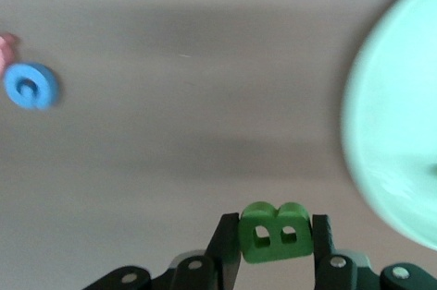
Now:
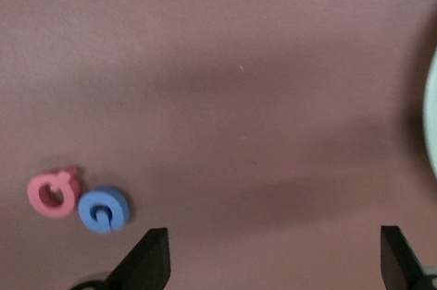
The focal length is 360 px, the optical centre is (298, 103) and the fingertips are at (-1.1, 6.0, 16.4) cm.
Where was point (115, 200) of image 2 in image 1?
[45, 81]
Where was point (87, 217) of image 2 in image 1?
[11, 87]
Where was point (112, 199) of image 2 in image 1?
[42, 79]
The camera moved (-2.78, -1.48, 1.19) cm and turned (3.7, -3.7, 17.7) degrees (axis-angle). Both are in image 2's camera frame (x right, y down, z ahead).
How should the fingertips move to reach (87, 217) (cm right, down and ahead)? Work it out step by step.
Match in image 1: (11, 87)
Lens distortion: small
With the camera's turn undone = (11, 87) rotated by (-3.7, 3.7, -17.7) degrees = (57, 191)
Parallax in x = 57 - 87 = -30 px
Pixels from centre = 57 - 298 = -241 px
Depth = (focal length * move right - pixels from centre * move ahead) / parallax = (360 * (-2.78) - (-241) * 1.19) / (-30) = (-1000.8 - (-286.79)) / (-30) = -714.01 / (-30) = 23.8 cm
Right of the camera ~ -14.1 cm
Down from the camera ~ 7.7 cm
Offset = (right, down, depth) - fingertips = (-14.1, 7.7, 23.8) - (-1.1, 6.0, 16.4) = (-13.0, 1.7, 7.4) cm
Is that point where the fingertips would close? no
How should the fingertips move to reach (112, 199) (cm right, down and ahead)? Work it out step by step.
Match in image 1: (42, 79)
Lens distortion: small
With the camera's turn undone = (42, 79) rotated by (-3.7, 3.7, -17.7) degrees = (82, 175)
Parallax in x = 82 - 112 = -30 px
Pixels from centre = 82 - 298 = -216 px
Depth = (focal length * move right - pixels from centre * move ahead) / parallax = (360 * (-2.78) - (-216) * 1.19) / (-30) = (-1000.8 - (-257.04)) / (-30) = -743.76 / (-30) = 24.8 cm
Right of the camera ~ -13.0 cm
Down from the camera ~ 6.8 cm
Offset = (right, down, depth) - fingertips = (-13.0, 6.8, 24.8) - (-1.1, 6.0, 16.4) = (-11.9, 0.8, 8.4) cm
Is that point where the fingertips would close? no
